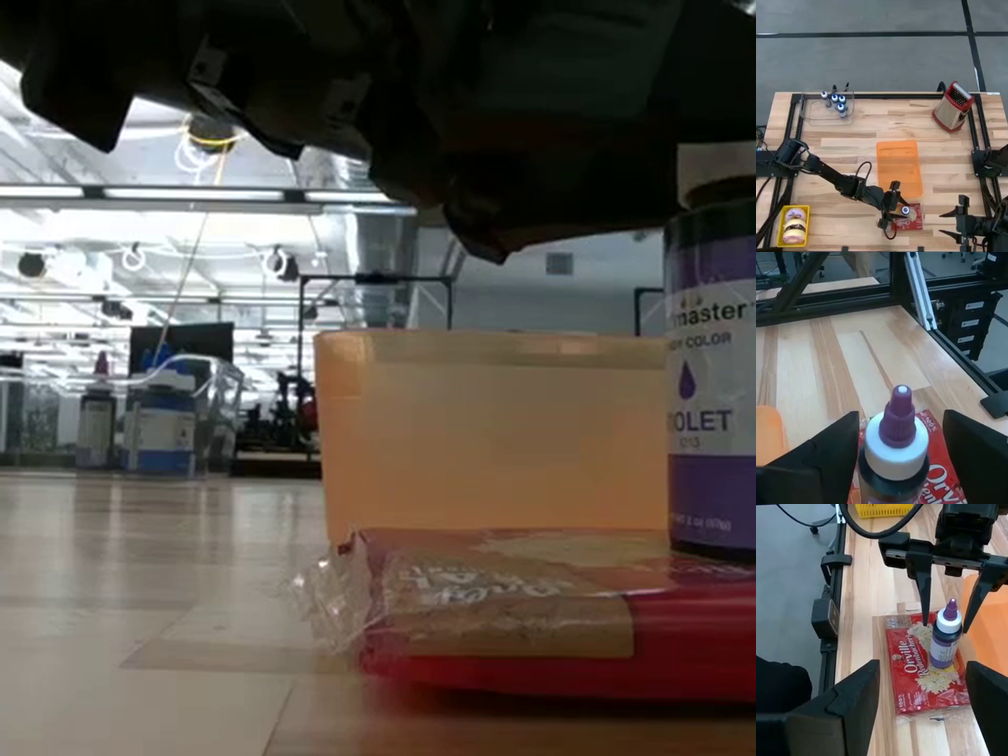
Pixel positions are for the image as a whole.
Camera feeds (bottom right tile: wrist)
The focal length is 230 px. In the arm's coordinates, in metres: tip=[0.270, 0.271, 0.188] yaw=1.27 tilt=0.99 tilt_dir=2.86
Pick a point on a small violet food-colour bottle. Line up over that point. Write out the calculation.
Small violet food-colour bottle: at (945, 644)
Where the gripper would land: (914, 744)
Gap right in the picture ≈ 0.035 m
Gap up in the picture ≈ 0.092 m
Picture right, in the arm's axes = (cos(yaw), sin(yaw)) = (cos(1.27), sin(1.27)) = (0.296, 0.955)
Picture up, in the arm's axes = (-sin(yaw), cos(yaw)) = (-0.955, 0.296)
Move = gap right × picture right + gap up × picture up = 0.035 × (0.296, 0.955) + 0.092 × (-0.955, 0.296) = (-0.077, 0.061) m
Target = tip + move = (0.270, 0.271) + (-0.077, 0.061) = (0.193, 0.332) m
Length of the move = √((-0.077)² + 0.061²) = 0.098 m
Lined up before the move (within 0.02 m)? 0.098 ≥ 0.02, so no
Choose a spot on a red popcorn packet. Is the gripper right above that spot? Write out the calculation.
Red popcorn packet: at (919, 675)
Where the gripper would land: (914, 744)
Gap right in the picture ≈ 0.008 m
Gap up in the picture ≈ 0.083 m
Picture right, in the arm's axes = (cos(yaw), sin(yaw)) = (cos(1.27), sin(1.27)) = (0.296, 0.955)
Picture up, in the arm's axes = (-sin(yaw), cos(yaw)) = (-0.955, 0.296)
Move = gap right × picture right + gap up × picture up = 0.008 × (0.296, 0.955) + 0.083 × (-0.955, 0.296) = (-0.077, 0.032) m
Target = tip + move = (0.270, 0.271) + (-0.077, 0.032) = (0.193, 0.303) m
Length of the move = √((-0.077)² + 0.032²) = 0.083 m
Lined up (within 0.02 m)? 0.083 ≥ 0.02, so no
